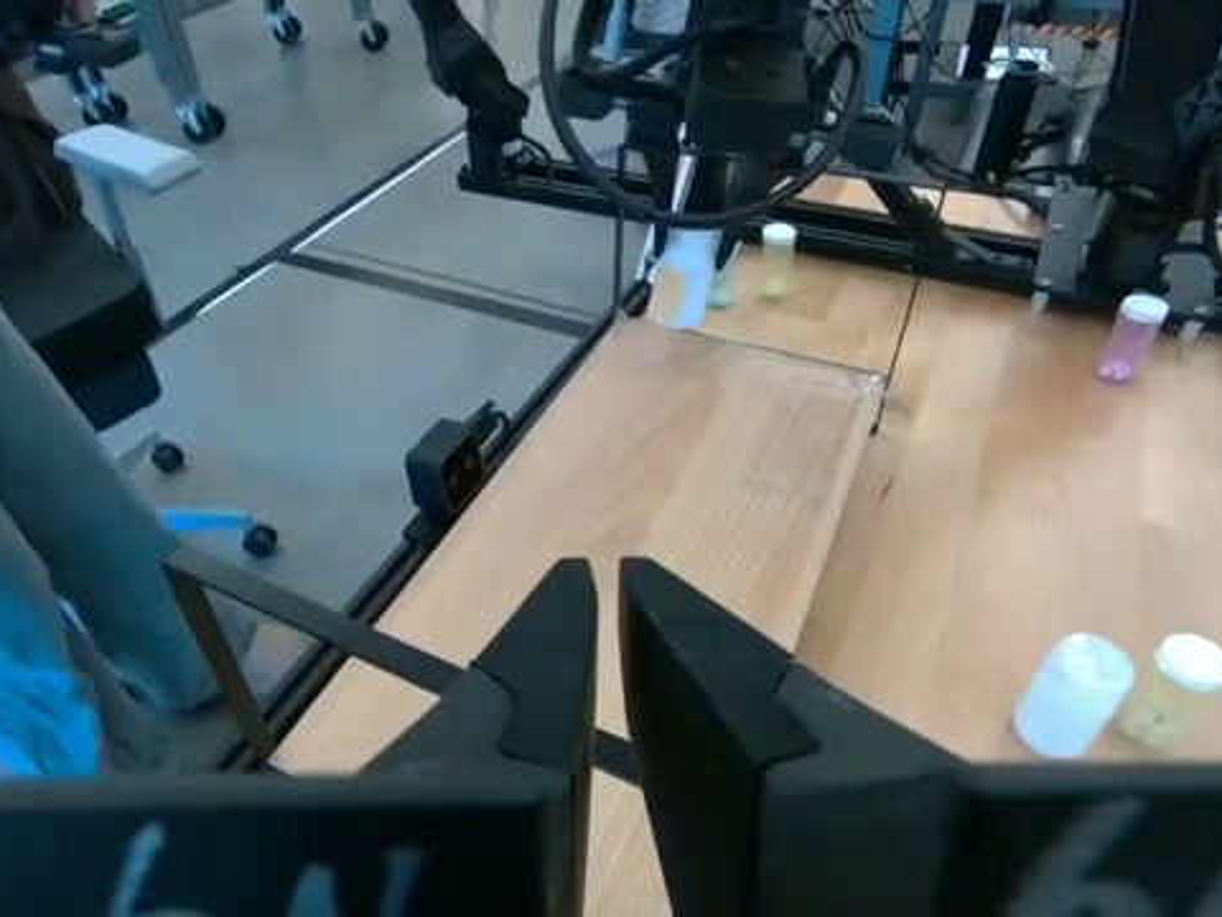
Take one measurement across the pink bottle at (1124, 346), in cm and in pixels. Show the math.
Physical span ≈ 7.0 cm
Edges: (1108, 381), (1152, 292)
Span in the image = sqrt((1152 - 1108)^2 + (381 - 292)^2) = 99 px
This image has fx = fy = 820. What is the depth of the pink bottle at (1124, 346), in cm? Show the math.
Depth = focal length * physical span / span in the image = 820 * 7.0 / 99 = 58.0 cm
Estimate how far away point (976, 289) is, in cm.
71.8
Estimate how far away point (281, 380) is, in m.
2.187
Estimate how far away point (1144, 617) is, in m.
0.455
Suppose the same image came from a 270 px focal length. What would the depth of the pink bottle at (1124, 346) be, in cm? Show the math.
Depth = focal length * physical span / span in the image = 270 * 7.0 / 99 = 19.1 cm
